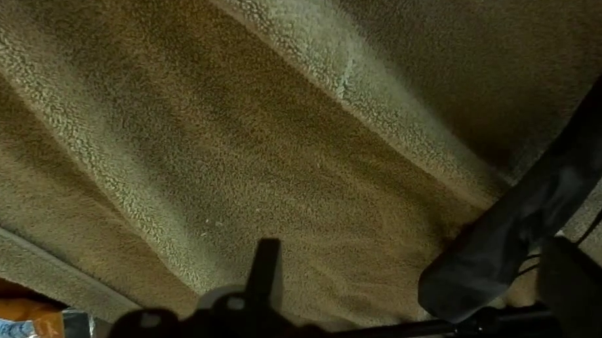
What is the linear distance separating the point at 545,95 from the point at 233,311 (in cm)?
31.4

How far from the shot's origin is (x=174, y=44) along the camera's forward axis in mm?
298

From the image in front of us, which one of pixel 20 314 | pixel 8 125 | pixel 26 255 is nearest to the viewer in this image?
pixel 8 125

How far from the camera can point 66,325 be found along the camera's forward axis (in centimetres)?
53.3

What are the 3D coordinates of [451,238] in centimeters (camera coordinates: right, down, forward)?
(14.6, 6.8, 45.8)

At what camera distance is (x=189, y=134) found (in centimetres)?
35.5

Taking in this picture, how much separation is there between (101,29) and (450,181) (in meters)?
0.26

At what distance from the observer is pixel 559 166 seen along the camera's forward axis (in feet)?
1.04

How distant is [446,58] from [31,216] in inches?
13.93

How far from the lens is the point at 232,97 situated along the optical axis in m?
0.33

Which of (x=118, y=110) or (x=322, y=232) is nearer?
(x=118, y=110)

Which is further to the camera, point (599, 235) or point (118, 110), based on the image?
point (599, 235)

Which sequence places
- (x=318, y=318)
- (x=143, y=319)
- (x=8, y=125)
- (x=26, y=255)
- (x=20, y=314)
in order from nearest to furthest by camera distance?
(x=143, y=319), (x=8, y=125), (x=26, y=255), (x=20, y=314), (x=318, y=318)

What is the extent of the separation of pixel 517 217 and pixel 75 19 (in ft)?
1.07

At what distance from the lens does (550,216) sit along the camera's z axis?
1.179 feet

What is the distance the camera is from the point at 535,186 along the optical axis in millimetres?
333

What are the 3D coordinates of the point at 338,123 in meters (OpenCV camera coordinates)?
(0.027, -0.033, 0.352)

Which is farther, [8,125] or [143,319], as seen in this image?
[8,125]

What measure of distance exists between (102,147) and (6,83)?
0.220 ft

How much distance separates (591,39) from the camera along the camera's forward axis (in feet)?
1.02

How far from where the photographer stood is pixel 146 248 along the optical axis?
46.1cm

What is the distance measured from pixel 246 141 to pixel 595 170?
0.25 m

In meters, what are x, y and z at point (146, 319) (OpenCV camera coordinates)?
(-0.034, 0.033, 0.106)
